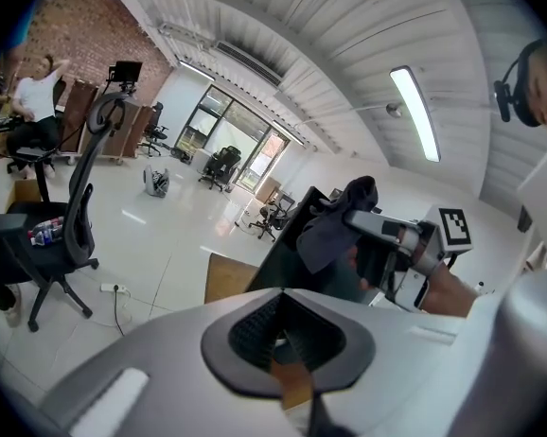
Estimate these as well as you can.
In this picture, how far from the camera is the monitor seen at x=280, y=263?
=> 23.0 cm
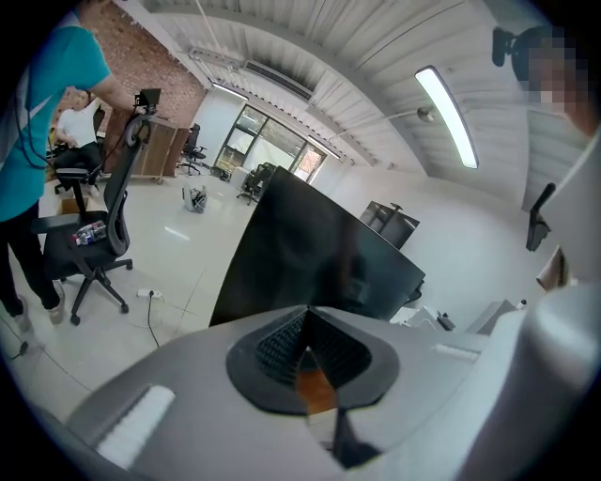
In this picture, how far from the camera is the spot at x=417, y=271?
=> 39.3 cm
